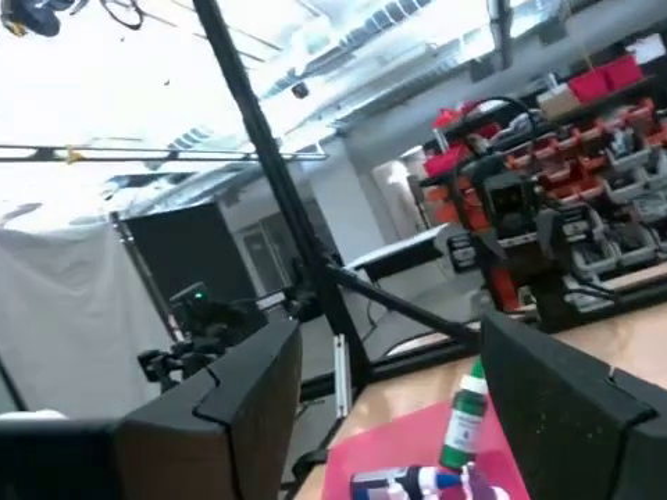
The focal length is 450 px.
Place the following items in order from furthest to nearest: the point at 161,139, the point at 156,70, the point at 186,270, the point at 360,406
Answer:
the point at 161,139
the point at 156,70
the point at 186,270
the point at 360,406

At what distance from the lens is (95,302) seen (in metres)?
2.27

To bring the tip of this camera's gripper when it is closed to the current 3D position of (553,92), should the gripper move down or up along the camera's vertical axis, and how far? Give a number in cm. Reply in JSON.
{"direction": "up", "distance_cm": 73.5}

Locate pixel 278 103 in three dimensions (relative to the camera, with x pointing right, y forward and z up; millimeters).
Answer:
(-552, 4584, 1481)

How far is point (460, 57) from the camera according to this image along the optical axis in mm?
4146

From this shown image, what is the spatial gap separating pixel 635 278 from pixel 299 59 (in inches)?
155.23

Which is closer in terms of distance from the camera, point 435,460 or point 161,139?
point 435,460

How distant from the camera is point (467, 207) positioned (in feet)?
8.29

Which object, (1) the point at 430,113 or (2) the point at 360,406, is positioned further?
(1) the point at 430,113

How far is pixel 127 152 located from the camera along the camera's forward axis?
3892mm

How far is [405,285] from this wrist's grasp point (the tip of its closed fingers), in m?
3.12

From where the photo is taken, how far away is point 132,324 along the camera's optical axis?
7.861 ft

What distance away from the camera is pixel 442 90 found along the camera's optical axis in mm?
4423

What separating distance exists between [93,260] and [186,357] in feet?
6.00

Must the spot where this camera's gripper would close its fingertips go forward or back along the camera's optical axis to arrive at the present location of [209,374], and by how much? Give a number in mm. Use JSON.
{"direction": "back", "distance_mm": 36}

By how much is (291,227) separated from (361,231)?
4118mm

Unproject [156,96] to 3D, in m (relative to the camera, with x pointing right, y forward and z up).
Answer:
(-1.459, 3.759, 1.266)

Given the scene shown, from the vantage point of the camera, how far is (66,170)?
358.8 cm

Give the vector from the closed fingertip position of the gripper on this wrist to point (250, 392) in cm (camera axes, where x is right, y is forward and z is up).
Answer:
(-2.6, -4.2, -0.2)

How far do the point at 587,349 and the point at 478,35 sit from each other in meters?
4.24

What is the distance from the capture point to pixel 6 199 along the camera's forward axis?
317.8cm

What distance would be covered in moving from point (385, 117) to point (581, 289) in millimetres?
4248

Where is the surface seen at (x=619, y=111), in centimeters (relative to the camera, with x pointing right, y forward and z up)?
(119.8, 183.9, 58.0)

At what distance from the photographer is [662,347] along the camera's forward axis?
52.5 cm

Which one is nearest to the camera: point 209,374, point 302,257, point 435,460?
point 209,374

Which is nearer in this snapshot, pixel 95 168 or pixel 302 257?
pixel 302 257

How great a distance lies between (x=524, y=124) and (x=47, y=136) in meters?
3.32
